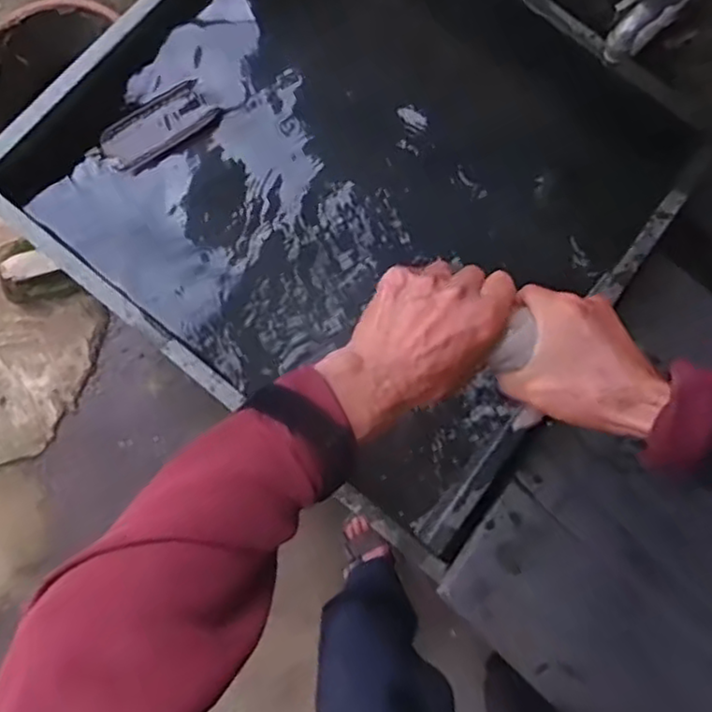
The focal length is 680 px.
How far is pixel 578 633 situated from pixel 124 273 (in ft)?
1.745

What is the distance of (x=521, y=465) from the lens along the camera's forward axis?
2.231 feet

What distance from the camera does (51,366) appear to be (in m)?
1.328

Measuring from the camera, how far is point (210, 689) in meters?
0.298

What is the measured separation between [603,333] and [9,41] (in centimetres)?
120.3

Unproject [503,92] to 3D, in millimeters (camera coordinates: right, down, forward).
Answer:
(178, -321, 780)

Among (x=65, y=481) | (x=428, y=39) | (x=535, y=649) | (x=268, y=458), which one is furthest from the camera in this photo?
(x=65, y=481)

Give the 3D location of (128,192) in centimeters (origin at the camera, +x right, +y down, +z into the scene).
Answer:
(-23.6, -17.3, 68.3)

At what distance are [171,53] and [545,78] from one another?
42.7 centimetres

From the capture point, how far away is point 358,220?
686 millimetres

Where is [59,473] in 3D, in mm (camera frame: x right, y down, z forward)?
(-558, 208, 1326)

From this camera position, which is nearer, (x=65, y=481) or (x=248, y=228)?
(x=248, y=228)

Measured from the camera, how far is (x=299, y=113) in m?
0.722

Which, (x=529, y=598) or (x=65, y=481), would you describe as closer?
(x=529, y=598)

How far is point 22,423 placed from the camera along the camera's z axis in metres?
1.316

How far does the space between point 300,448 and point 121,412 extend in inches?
40.98

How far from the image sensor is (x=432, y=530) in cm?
64.6

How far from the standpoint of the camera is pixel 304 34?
79.2 centimetres

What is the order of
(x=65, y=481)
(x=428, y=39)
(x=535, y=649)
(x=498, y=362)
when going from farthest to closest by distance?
(x=65, y=481) → (x=428, y=39) → (x=535, y=649) → (x=498, y=362)

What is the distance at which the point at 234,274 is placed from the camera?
26.59 inches

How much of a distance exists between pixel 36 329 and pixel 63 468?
26.8cm

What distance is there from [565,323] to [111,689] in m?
0.316
